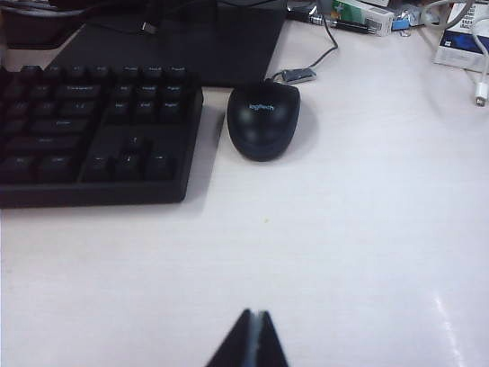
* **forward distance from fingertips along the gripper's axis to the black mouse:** 23.3cm
